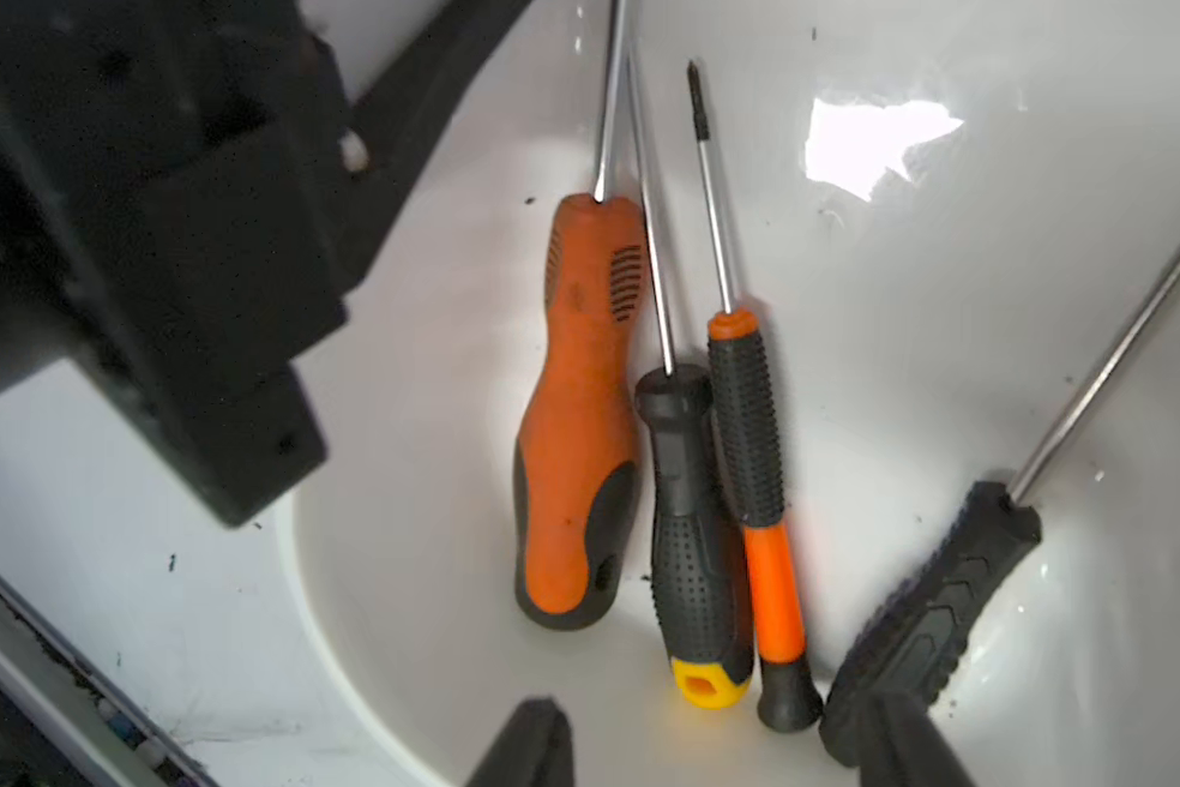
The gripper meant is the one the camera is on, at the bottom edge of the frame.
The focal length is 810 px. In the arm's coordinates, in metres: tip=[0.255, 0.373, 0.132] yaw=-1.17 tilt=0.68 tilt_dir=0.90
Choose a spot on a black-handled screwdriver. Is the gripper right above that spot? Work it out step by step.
Black-handled screwdriver: at (935, 610)
Going straight down, the gripper lands at: (871, 565)
Error right in the picture ≈ 0.016 m
Error up in the picture ≈ -0.006 m
Picture right, in the arm's axes = (cos(yaw), sin(yaw)) = (cos(-1.17), sin(-1.17)) = (0.390, -0.921)
Picture up, in the arm's axes = (-sin(yaw), cos(yaw)) = (0.921, 0.390)
Move = error right * picture right + error up * picture up = 0.016 * (0.390, -0.921) + (-0.006) * (0.921, 0.390) = (0.001, -0.017) m
Goal = tip + move = (0.255, 0.373) + (0.001, -0.017) = (0.256, 0.356) m
Length of the move = sqrt(0.001^2 + (-0.017)^2) = 0.017 m
Lined up (within 0.02 m)? 0.017 < 0.02, so yes
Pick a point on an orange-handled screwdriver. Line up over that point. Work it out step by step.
Orange-handled screwdriver: at (577, 425)
Going straight down, the gripper lands at: (871, 565)
Error right in the picture ≈ -0.060 m
Error up in the picture ≈ 0.031 m
Picture right, in the arm's axes = (cos(yaw), sin(yaw)) = (cos(-1.17), sin(-1.17)) = (0.390, -0.921)
Picture up, in the arm's axes = (-sin(yaw), cos(yaw)) = (0.921, 0.390)
Move = error right * picture right + error up * picture up = -0.060 * (0.390, -0.921) + 0.031 * (0.921, 0.390) = (0.005, 0.067) m
Goal = tip + move = (0.255, 0.373) + (0.005, 0.067) = (0.260, 0.440) m
Length of the move = sqrt(0.005^2 + 0.067^2) = 0.067 m
Lined up to begin with (within 0.02 m)? 0.067 >= 0.02, so no
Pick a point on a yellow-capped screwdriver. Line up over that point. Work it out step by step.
Yellow-capped screwdriver: at (690, 534)
Going straight down, the gripper lands at: (871, 565)
Error right in the picture ≈ -0.037 m
Error up in the picture ≈ 0.007 m
Picture right, in the arm's axes = (cos(yaw), sin(yaw)) = (cos(-1.17), sin(-1.17)) = (0.390, -0.921)
Picture up, in the arm's axes = (-sin(yaw), cos(yaw)) = (0.921, 0.390)
Move = error right * picture right + error up * picture up = -0.037 * (0.390, -0.921) + 0.007 * (0.921, 0.390) = (-0.008, 0.037) m
Goal = tip + move = (0.255, 0.373) + (-0.008, 0.037) = (0.247, 0.410) m
Length of the move = sqrt((-0.008)^2 + 0.037^2) = 0.038 m
Lined up to begin with (within 0.02 m)? 0.038 >= 0.02, so no
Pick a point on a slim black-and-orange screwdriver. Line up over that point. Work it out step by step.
Slim black-and-orange screwdriver: at (754, 474)
Going straight down, the gripper lands at: (871, 565)
Error right in the picture ≈ -0.023 m
Error up in the picture ≈ 0.021 m
Picture right, in the arm's axes = (cos(yaw), sin(yaw)) = (cos(-1.17), sin(-1.17)) = (0.390, -0.921)
Picture up, in the arm's axes = (-sin(yaw), cos(yaw)) = (0.921, 0.390)
Move = error right * picture right + error up * picture up = -0.023 * (0.390, -0.921) + 0.021 * (0.921, 0.390) = (0.010, 0.029) m
Goal = tip + move = (0.255, 0.373) + (0.010, 0.029) = (0.265, 0.402) m
Length of the move = sqrt(0.010^2 + 0.029^2) = 0.031 m
Lined up to begin with (within 0.02 m)? 0.031 >= 0.02, so no
